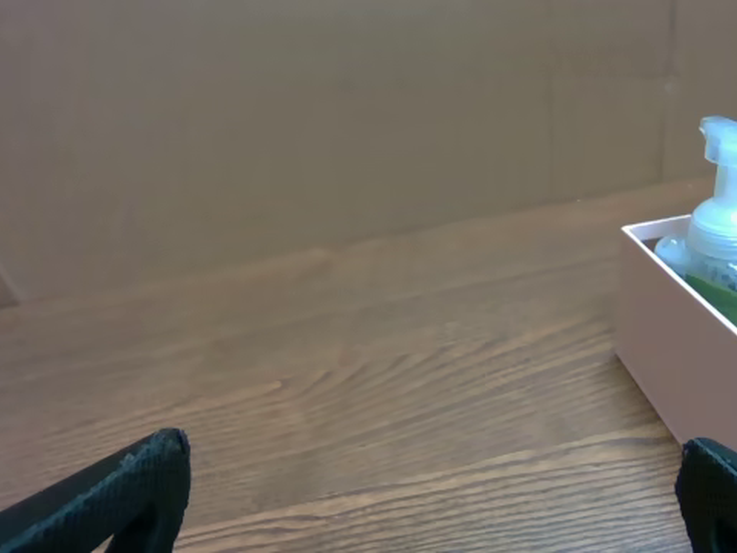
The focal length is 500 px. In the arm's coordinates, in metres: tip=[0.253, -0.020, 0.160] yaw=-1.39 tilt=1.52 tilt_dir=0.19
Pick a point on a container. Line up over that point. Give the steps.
Container: pixel (714, 361)
Where the gripper would land: below the picture
Gap right in the picture ≈ 0.123 m
Gap up in the picture ≈ 0.122 m
Picture right, in the arm's axes = (cos(yaw), sin(yaw)) = (cos(-1.39), sin(-1.39)) = (0.180, -0.984)
Picture up, in the arm's axes = (-sin(yaw), cos(yaw)) = (0.984, 0.180)
Move = gap right × picture right + gap up × picture up = 0.123 × (0.180, -0.984) + 0.122 × (0.984, 0.180) = (0.142, -0.099) m
New position = tip + move = (0.253, -0.020) + (0.142, -0.099) = (0.395, -0.119) m
Distance to move = √(0.142² + (-0.099)²) = 0.173 m
Already lined up (within 0.02 m)? 0.173 ≥ 0.02, so no
